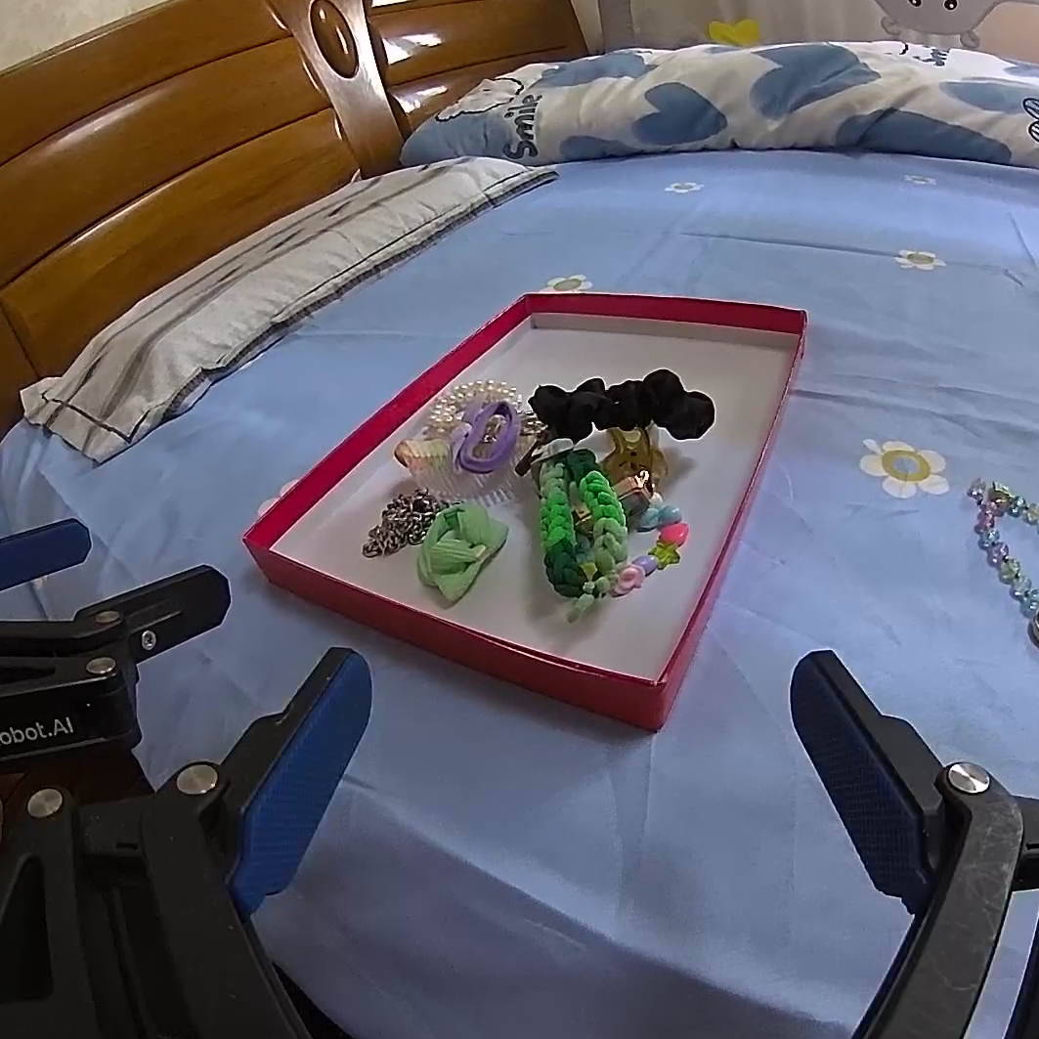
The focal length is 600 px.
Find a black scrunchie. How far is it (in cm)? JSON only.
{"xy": [658, 400], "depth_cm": 25.5}
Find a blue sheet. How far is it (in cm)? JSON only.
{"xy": [533, 894], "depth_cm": 14.9}
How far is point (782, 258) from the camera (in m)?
0.487
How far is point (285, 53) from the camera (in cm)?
81.3
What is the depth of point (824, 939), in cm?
12.1
